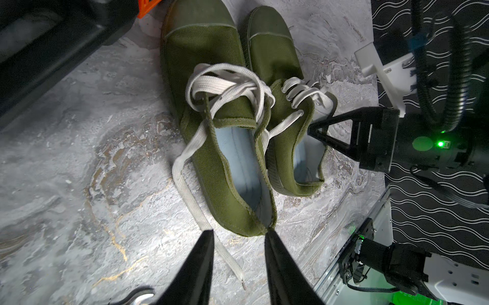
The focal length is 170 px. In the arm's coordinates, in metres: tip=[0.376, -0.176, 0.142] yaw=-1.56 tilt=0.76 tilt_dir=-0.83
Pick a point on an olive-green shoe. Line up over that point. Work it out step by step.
Olive-green shoe: at (272, 57)
Going straight down, the gripper lands at: (177, 192)
Offset right in the picture ≈ 0.111 m
Offset up in the picture ≈ 0.159 m
Picture right, in the arm's axes = (cos(yaw), sin(yaw)) = (cos(-1.56), sin(-1.56)) = (0.011, -1.000)
Picture up, in the arm's axes = (-sin(yaw), cos(yaw)) = (1.000, 0.011)
Move = offset right × picture right + offset up × picture up = 0.111 × (0.011, -1.000) + 0.159 × (1.000, 0.011) = (0.160, -0.109) m
Goal = tip + move = (0.376, -0.176) + (0.160, -0.109) = (0.536, -0.285) m
Length of the move = √(0.160² + (-0.109)²) = 0.194 m
Already lined up (within 0.02 m)? 0.194 ≥ 0.02, so no
